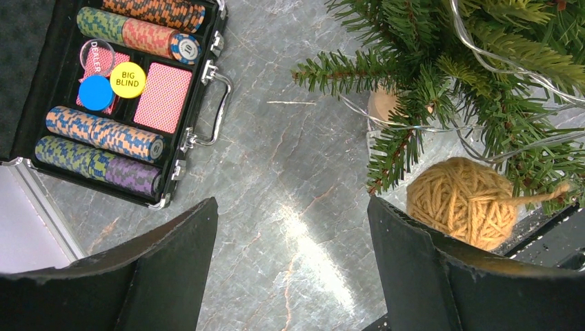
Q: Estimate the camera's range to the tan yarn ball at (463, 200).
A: The tan yarn ball at (463, 200) appears at a camera distance of 5.7 inches.
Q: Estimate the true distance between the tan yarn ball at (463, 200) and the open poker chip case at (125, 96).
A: A straight line from the tan yarn ball at (463, 200) to the open poker chip case at (125, 96) would be 17.2 inches long.
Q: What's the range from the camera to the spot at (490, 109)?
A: The range from the camera to the spot at (490, 109) is 6.0 inches.
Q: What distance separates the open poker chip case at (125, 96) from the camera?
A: The camera sees the open poker chip case at (125, 96) at a depth of 16.4 inches.
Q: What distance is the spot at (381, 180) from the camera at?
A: From where the picture was taken, the spot at (381, 180) is about 7.3 inches away.
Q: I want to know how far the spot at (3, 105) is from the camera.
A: The spot at (3, 105) sits 15.3 inches from the camera.
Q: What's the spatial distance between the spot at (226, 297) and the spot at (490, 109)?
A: As the crow flies, the spot at (226, 297) to the spot at (490, 109) is 15.6 inches.
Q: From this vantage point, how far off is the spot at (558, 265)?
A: The camera is separated from the spot at (558, 265) by 15.3 inches.
